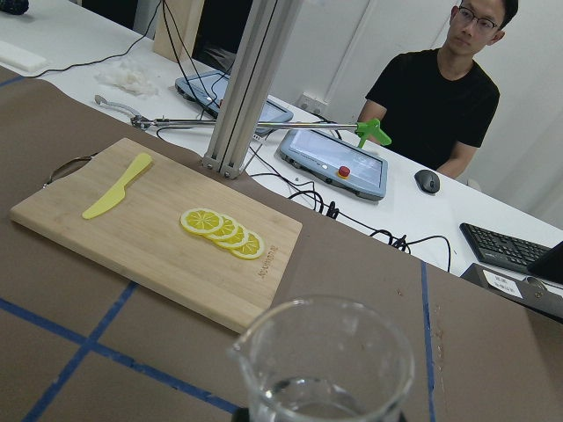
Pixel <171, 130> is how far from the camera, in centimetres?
The distance from the camera to pixel <171, 130> is 96.0 centimetres.
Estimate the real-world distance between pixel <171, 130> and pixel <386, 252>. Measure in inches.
The distance separating pixel <171, 130> and pixel <386, 252> is roughly 22.4 inches.
